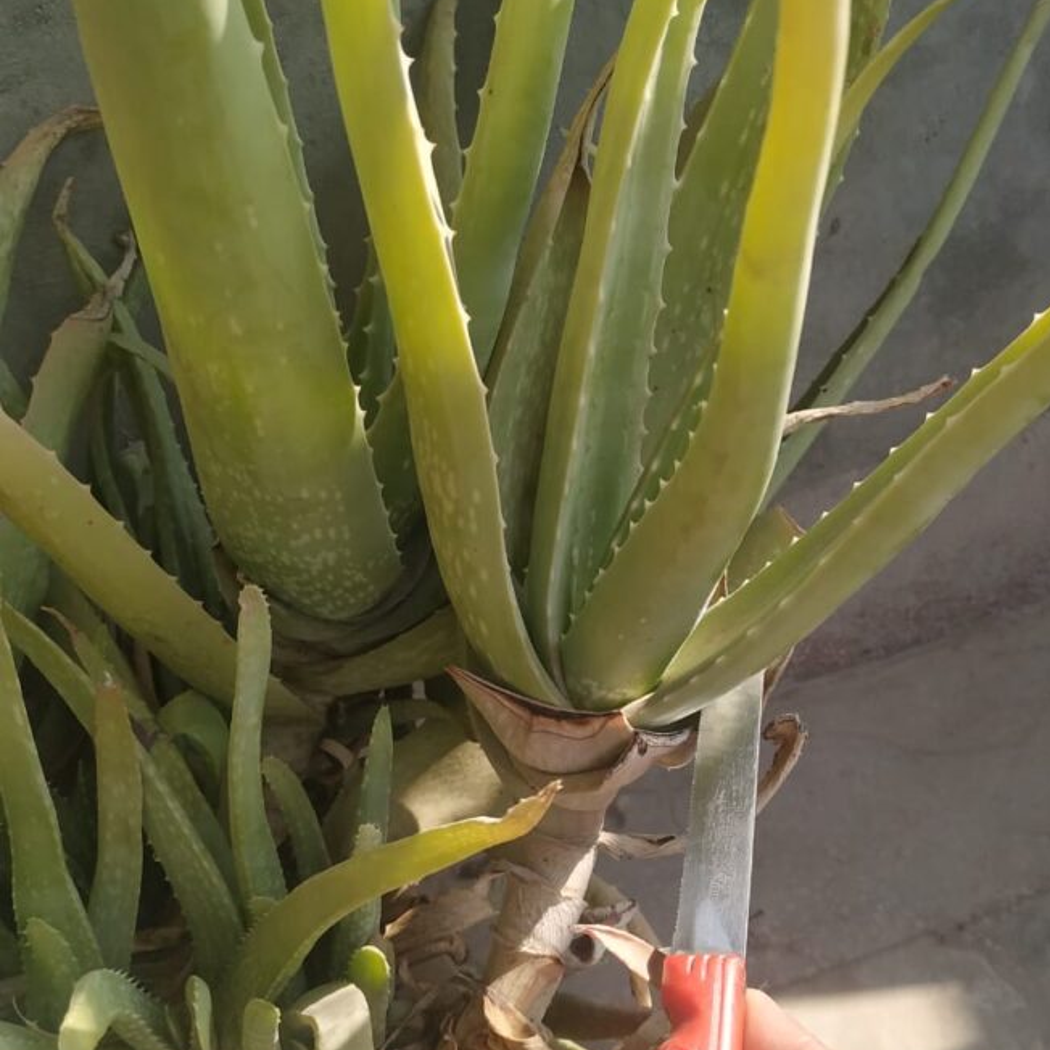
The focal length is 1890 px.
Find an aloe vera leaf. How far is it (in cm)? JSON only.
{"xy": [944, 210], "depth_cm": 52.8}
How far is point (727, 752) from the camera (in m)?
0.488
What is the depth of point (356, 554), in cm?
47.3
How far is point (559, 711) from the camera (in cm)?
44.3
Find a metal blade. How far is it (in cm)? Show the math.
Pixel: (723, 825)
Opposite edges: (706, 950), (746, 680)
Apparent size = sqrt((746 - 706)**2 + (950 - 680)**2) = 273 px
Physical size ~ 6.9 cm
Distance = focal length * physical size / apparent size = 1890 * 6.9 / 273 = 47.8 cm
